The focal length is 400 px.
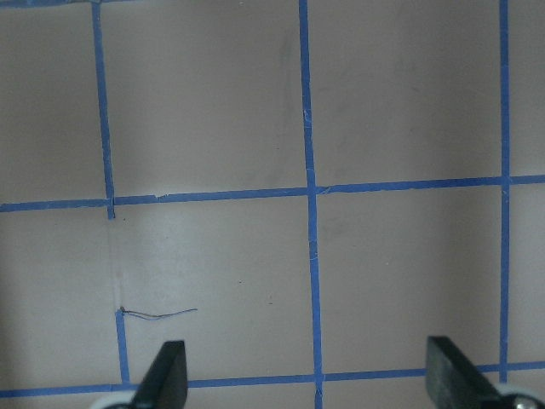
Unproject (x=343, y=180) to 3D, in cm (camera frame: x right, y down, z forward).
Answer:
(8.5, -3.1, 47.9)

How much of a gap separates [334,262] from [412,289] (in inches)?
4.14

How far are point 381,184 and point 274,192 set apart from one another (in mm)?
131

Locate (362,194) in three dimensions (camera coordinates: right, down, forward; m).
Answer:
(0.108, -0.014, 0.481)

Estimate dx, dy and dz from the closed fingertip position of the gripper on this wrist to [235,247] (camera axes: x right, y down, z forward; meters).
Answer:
(-0.059, -0.006, 0.327)

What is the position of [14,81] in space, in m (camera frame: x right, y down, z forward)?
(-0.303, -0.146, 0.462)

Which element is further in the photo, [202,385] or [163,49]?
[202,385]

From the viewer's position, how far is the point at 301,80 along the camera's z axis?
46.4 cm

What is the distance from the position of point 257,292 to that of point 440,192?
0.841 feet

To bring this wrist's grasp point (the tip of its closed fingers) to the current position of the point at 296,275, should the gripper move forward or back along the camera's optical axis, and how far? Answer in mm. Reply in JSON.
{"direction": "forward", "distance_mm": 332}

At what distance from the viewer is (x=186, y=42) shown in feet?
1.501

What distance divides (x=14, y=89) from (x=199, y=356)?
39.2 cm

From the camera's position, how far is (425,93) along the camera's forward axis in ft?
1.533

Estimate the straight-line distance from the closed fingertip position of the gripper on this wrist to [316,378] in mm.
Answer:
386

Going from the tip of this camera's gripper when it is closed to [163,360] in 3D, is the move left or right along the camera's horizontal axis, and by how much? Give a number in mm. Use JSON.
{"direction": "left", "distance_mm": 48}

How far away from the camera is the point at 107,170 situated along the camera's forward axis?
0.475 m

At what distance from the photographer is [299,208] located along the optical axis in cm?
48.3

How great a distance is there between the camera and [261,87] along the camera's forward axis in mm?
465

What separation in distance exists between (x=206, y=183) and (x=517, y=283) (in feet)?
1.336

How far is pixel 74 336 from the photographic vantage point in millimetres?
496

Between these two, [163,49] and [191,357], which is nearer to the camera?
[163,49]

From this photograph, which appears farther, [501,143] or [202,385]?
[202,385]

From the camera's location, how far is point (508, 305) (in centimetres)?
49.8

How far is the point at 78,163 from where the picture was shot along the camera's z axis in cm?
47.4

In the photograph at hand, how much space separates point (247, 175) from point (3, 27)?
329 mm
